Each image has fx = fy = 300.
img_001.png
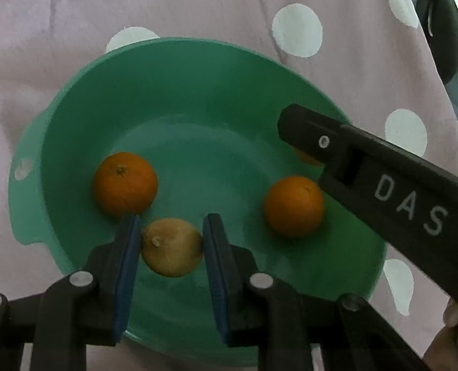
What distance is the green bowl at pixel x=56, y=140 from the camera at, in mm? Close to 131 mm.
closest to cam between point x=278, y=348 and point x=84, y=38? Point x=278, y=348 is closer.
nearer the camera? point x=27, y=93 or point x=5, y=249 Pretty sure it's point x=5, y=249.
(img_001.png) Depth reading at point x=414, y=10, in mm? Roughly 332 mm.
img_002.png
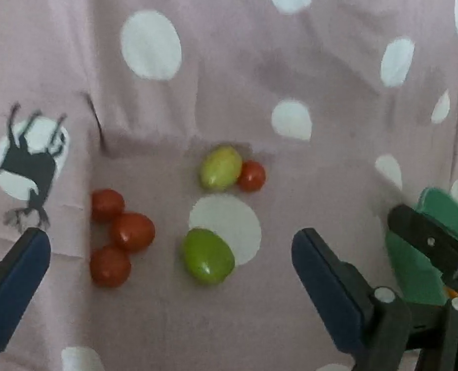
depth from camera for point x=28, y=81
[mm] Around 200 mm.
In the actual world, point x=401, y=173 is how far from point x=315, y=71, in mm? ~254 mm
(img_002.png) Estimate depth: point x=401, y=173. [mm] Close to 456 mm.
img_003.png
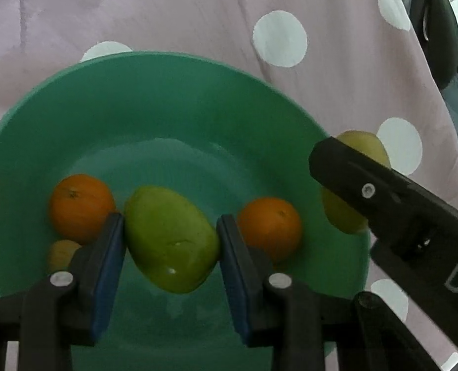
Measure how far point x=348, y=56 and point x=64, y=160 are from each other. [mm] It comes to 323 mm.
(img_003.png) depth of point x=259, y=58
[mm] 320 mm from the camera.
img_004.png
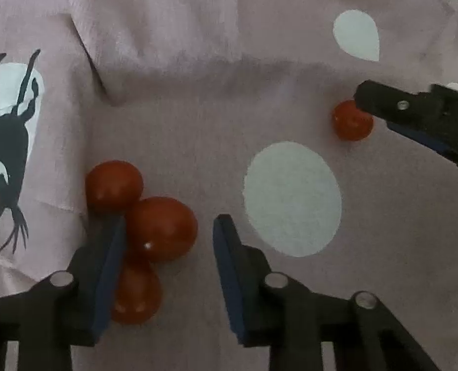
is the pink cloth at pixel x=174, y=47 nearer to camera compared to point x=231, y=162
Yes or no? yes
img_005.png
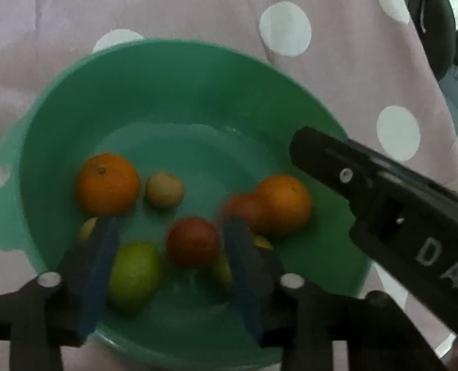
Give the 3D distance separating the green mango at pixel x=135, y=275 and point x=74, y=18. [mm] approx 260 mm
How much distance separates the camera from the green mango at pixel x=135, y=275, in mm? It's roughly 152 mm from the lens.
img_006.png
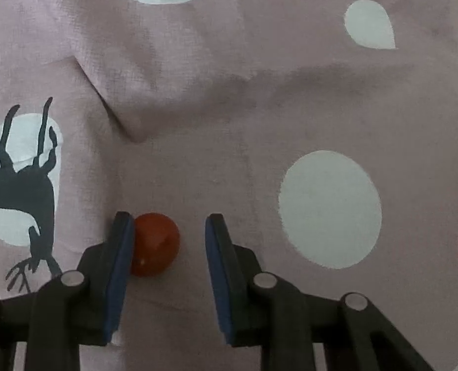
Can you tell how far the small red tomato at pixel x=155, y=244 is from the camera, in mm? Close to 125 mm.
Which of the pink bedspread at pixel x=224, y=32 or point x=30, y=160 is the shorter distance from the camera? Should be point x=30, y=160.
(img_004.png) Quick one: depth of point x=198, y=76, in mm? It's about 161 mm away.
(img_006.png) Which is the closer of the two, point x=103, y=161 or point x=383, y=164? Should be point x=103, y=161.
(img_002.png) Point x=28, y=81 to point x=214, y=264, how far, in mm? About 209 mm, straight-line.
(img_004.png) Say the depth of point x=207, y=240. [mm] Point x=207, y=240 sits about 150 mm away.
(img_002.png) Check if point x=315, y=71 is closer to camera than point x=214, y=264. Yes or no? no
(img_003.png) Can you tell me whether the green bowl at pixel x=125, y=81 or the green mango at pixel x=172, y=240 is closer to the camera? That would be the green mango.
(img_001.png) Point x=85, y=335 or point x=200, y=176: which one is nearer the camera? Point x=85, y=335 is in front.
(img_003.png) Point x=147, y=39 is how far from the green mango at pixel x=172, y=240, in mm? Looks like 266 mm.
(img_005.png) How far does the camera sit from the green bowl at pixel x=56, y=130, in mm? Roughly 148 mm.
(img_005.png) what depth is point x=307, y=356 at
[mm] Estimated at 60 mm.
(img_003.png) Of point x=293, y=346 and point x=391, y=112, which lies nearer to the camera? Point x=293, y=346.
